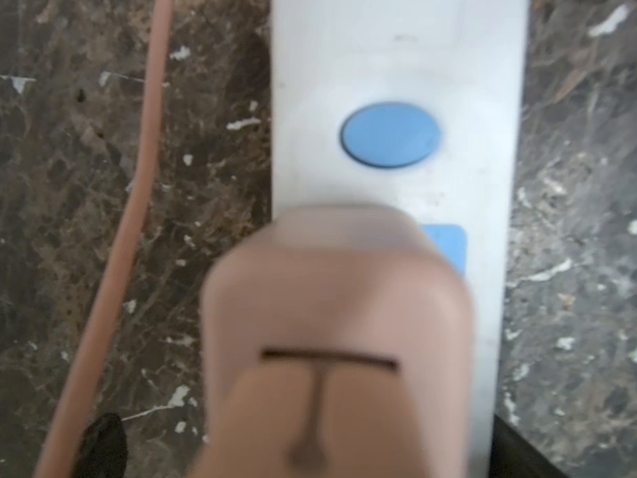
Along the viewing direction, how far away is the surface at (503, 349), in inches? 4.2in
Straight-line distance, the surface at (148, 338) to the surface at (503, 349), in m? 0.113m
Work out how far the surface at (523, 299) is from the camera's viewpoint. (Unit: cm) 10.3cm
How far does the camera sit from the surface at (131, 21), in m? 0.102m
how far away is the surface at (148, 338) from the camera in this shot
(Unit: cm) 11.7cm
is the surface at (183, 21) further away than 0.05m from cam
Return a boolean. true
